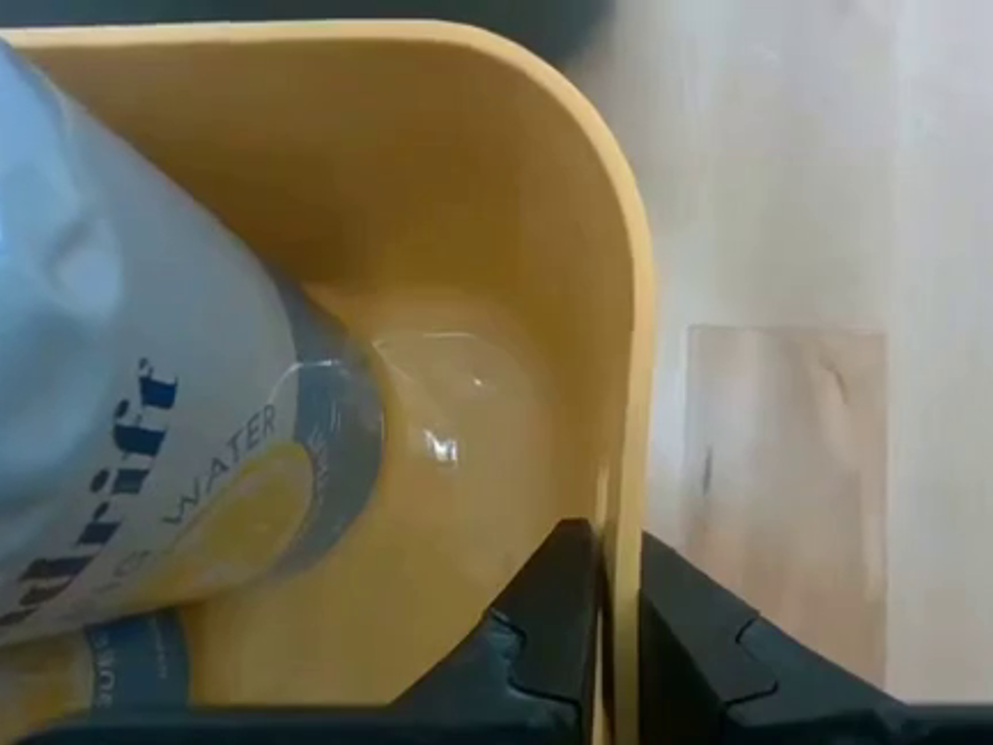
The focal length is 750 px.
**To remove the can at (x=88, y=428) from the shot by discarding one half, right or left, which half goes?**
Left

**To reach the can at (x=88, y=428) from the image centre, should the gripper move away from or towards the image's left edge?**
Towards

